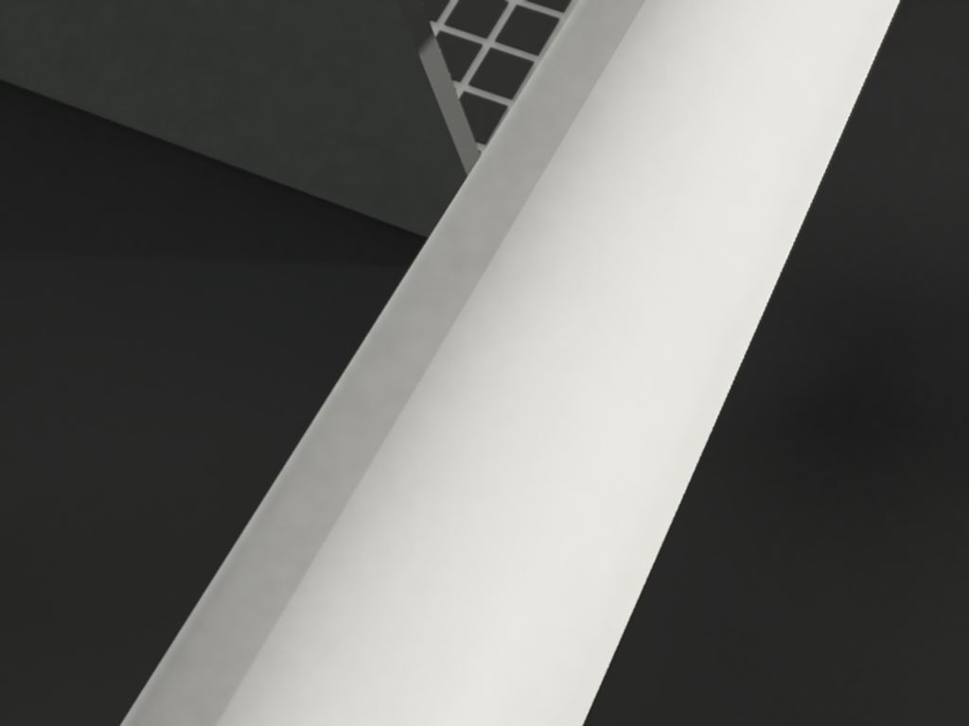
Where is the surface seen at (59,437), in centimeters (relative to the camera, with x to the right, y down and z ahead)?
(-13.2, 2.3, 64.6)

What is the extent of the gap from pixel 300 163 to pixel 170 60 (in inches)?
2.14

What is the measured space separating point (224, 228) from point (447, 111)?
0.133 m

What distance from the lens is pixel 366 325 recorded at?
651mm

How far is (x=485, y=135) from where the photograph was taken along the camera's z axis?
2.182 ft

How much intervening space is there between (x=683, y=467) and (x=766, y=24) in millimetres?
93

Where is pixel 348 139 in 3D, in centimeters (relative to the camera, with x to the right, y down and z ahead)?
(-4.0, -6.6, 61.6)

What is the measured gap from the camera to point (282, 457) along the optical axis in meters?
0.632

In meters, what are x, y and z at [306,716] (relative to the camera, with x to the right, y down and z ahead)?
(-0.022, 0.044, 0.258)

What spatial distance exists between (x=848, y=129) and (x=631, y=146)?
0.339 metres

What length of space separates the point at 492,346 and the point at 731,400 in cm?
32.4

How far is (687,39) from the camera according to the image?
0.362m

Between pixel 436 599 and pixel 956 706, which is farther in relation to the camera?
pixel 956 706

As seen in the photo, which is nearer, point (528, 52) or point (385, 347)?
point (385, 347)

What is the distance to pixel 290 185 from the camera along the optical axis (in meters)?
0.678

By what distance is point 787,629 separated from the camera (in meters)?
0.584

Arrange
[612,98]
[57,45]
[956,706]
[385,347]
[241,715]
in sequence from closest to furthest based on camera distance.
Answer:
1. [241,715]
2. [385,347]
3. [612,98]
4. [956,706]
5. [57,45]

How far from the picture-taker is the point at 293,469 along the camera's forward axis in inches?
11.92

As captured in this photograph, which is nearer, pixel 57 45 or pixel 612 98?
pixel 612 98

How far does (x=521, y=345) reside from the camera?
306 mm

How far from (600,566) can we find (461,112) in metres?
0.302

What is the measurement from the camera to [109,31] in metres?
0.627

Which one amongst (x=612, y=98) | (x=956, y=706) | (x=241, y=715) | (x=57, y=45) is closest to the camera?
(x=241, y=715)
